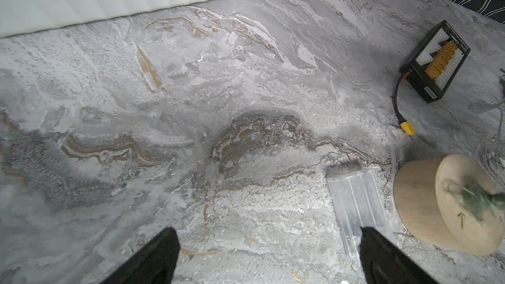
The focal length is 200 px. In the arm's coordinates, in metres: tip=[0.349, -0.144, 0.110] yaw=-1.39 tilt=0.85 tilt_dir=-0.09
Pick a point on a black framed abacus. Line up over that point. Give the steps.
Black framed abacus: at (435, 61)
Going straight down, the gripper lands at: (239, 222)
Gap right in the image ≈ 0.279 m
Gap up in the image ≈ 0.204 m
Image right, in the arm's axes = (cos(yaw), sin(yaw)) = (cos(-1.39), sin(-1.39)) = (0.180, -0.984)
Image up, in the arm's axes = (-sin(yaw), cos(yaw)) = (0.984, 0.180)
Move = gap right * image right + gap up * image up = 0.279 * (0.180, -0.984) + 0.204 * (0.984, 0.180) = (0.251, -0.238) m
Target = tip + move = (0.349, -0.144) + (0.251, -0.238) = (0.600, -0.382) m
Distance to move = sqrt(0.251^2 + (-0.238)^2) = 0.346 m
Already lined up (within 0.02 m)? 0.346 >= 0.02, so no
